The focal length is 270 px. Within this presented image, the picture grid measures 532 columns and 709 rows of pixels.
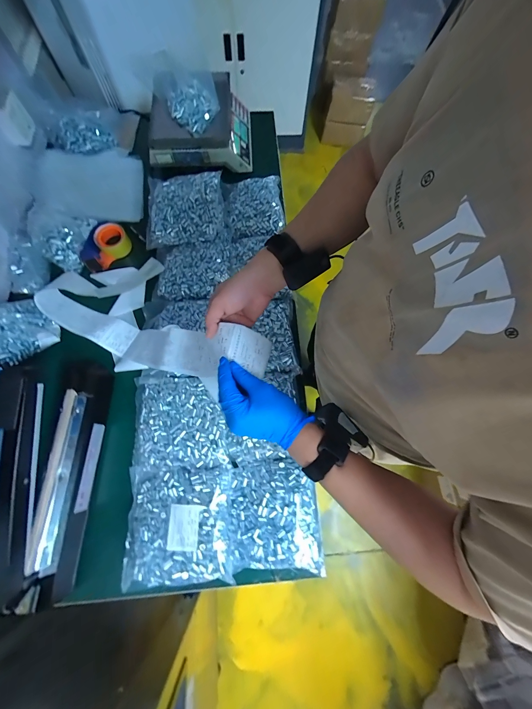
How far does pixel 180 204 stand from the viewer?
2.329ft

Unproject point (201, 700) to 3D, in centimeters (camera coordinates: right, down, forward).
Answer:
(-22.8, 123.0, 95.3)

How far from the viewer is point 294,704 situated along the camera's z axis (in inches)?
39.75

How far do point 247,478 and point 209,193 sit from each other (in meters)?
0.717

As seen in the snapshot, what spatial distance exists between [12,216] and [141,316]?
1.408 feet

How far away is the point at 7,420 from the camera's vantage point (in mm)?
402

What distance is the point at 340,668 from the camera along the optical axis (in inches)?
41.95

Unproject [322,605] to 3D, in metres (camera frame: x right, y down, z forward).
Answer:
(0.236, 1.050, 1.123)

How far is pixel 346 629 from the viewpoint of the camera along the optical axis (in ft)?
3.614

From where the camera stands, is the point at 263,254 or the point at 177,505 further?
the point at 177,505

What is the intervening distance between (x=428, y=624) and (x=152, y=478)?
1.367 m

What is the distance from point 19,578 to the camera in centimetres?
52.9

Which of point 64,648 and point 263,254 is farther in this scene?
point 64,648

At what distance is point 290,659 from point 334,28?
3083 millimetres

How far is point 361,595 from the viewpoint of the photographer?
114.1 centimetres

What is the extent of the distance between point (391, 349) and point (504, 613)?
238 mm

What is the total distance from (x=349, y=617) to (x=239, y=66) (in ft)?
8.755

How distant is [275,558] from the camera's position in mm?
522

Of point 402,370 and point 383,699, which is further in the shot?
point 383,699

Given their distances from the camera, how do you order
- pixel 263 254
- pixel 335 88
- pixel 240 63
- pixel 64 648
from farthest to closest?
pixel 335 88 → pixel 240 63 → pixel 64 648 → pixel 263 254

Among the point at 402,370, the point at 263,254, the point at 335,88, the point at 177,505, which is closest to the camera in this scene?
the point at 402,370

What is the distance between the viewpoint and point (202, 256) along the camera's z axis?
716 millimetres

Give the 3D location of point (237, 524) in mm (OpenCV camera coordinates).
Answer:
(-58, 346, 545)
